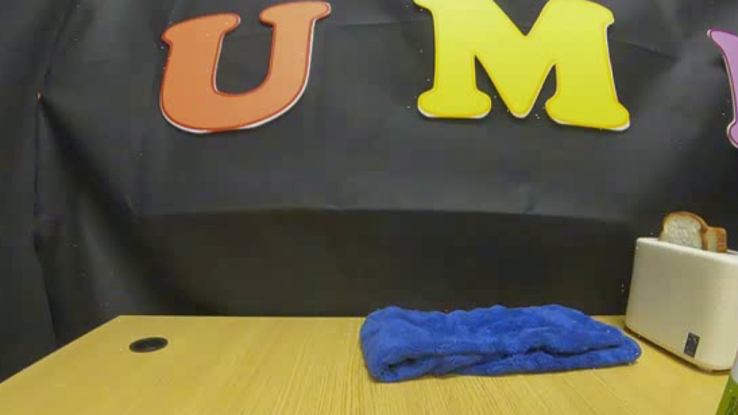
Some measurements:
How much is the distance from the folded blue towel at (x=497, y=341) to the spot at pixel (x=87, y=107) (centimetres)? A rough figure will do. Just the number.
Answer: 80
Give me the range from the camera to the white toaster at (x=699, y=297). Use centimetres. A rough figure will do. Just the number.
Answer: 37
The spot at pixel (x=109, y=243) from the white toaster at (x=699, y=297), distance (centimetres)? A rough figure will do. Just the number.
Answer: 88
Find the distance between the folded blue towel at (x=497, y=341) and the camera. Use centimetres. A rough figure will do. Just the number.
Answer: 41
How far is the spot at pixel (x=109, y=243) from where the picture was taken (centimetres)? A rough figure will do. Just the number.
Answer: 67
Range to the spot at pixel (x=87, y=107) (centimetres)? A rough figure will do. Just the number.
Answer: 66
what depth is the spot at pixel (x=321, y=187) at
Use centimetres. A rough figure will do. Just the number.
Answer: 62
